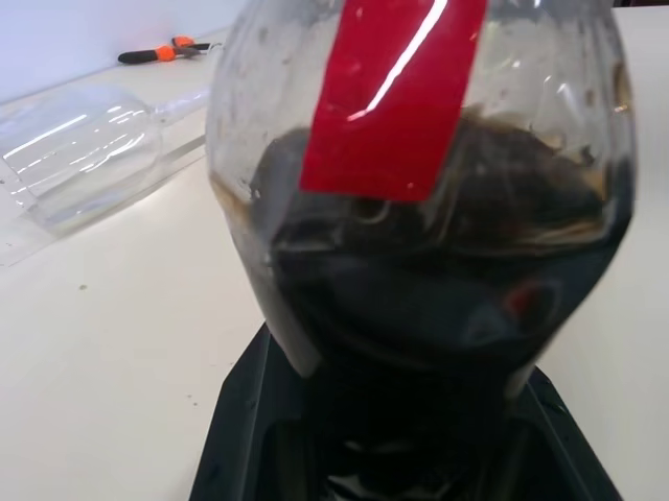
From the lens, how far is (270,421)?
0.063m

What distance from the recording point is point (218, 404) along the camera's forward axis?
0.065 meters

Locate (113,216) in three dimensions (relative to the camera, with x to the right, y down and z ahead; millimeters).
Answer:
(-134, -23, 248)

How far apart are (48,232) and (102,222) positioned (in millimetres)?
34

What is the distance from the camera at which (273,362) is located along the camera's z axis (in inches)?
2.77

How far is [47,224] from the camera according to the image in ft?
0.818

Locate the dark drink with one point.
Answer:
(448, 303)

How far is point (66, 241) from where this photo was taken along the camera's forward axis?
0.770ft

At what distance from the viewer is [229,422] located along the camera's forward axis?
62mm

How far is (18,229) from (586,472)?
30.3cm

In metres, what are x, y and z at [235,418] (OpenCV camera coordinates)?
(-0.015, 0.025, 0.063)

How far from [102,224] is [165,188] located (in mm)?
45

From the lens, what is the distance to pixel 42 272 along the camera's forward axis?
0.214m

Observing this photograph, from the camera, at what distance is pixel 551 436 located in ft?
0.210
